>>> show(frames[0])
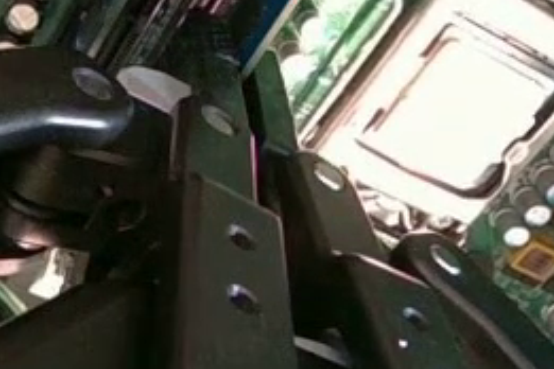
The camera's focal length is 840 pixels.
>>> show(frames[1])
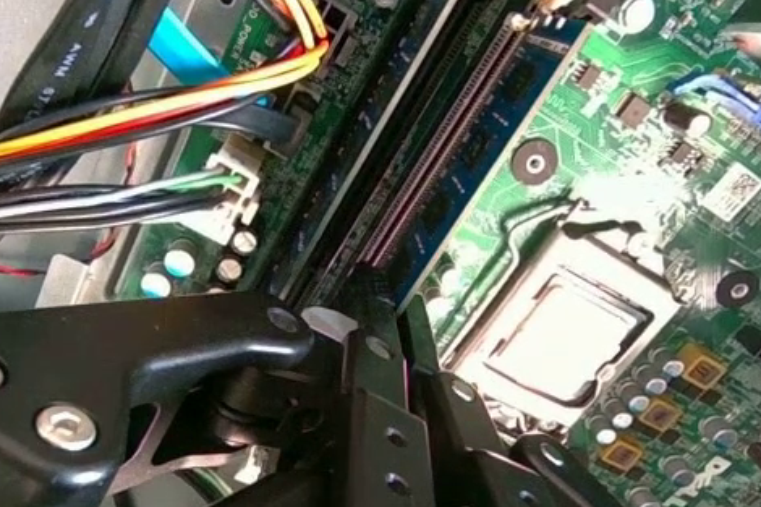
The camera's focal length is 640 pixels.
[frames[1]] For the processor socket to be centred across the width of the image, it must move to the left.
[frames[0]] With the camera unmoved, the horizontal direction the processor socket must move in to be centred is left.
